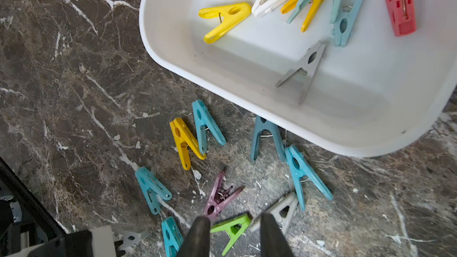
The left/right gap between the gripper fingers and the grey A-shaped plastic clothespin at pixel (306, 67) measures 6.6 cm right.
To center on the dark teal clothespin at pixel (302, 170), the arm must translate right.
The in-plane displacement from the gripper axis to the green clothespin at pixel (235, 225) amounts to 0.1 cm right and 13.6 cm down.
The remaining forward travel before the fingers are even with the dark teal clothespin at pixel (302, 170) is 9.7 cm.
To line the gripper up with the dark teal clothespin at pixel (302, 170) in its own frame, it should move 6.3 cm right and 6.0 cm down.
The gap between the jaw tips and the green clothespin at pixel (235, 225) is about 16.8 cm.
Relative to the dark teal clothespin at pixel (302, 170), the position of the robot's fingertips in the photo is lower.
